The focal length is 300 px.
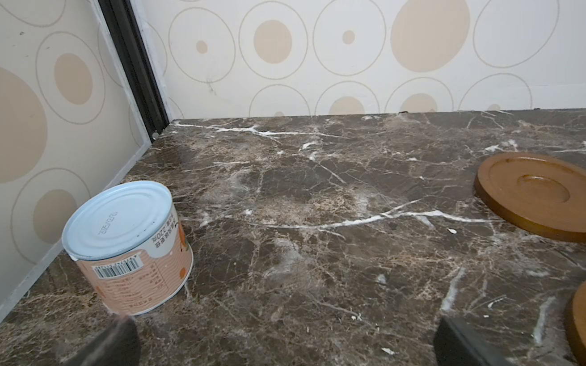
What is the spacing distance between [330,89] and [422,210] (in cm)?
25.5

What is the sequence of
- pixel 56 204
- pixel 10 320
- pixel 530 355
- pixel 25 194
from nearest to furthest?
pixel 530 355
pixel 10 320
pixel 25 194
pixel 56 204

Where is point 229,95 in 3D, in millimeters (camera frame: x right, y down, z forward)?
(-106, -136, 492)

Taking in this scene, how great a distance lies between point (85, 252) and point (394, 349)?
0.686 ft

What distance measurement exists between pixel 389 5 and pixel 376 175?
23.3cm

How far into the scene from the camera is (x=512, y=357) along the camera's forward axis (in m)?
0.192

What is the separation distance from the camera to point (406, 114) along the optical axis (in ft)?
1.434

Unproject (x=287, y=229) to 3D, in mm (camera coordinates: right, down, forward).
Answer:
(-6, 40, 281)

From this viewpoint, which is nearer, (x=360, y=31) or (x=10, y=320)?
(x=10, y=320)

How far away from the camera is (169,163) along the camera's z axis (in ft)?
1.267

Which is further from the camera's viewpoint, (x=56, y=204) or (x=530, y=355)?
(x=56, y=204)

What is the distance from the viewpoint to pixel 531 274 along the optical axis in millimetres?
230

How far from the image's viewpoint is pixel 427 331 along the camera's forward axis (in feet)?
0.673

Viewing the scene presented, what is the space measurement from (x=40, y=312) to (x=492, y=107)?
0.591 m

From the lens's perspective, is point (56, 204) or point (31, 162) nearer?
point (31, 162)

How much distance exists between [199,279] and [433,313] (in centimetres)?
17.7

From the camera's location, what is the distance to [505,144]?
0.363 m

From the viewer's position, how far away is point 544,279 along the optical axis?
0.741 feet

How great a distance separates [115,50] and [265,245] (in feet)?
1.212

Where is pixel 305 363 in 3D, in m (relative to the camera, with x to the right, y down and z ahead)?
(0.007, 0.106, 0.197)

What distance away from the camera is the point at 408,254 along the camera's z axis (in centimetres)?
25.0

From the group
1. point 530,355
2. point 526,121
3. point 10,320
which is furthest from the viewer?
point 526,121

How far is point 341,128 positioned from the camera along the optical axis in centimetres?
41.9
